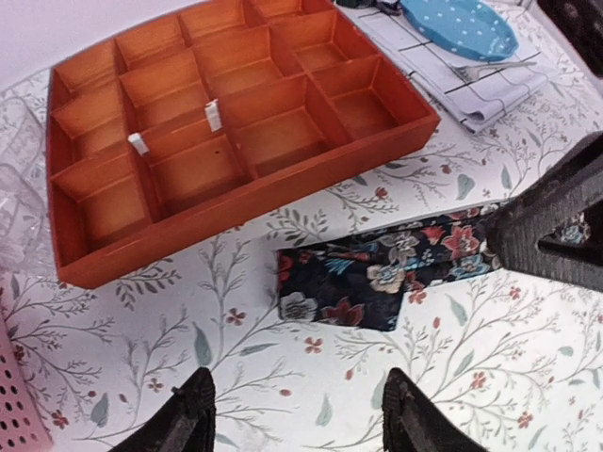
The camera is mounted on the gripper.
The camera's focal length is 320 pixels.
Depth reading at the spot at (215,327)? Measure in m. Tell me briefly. About 0.232 meters from the camera.
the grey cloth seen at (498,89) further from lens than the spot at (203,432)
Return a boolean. true
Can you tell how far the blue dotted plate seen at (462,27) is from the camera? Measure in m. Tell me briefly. Somewhere near 0.378 meters.
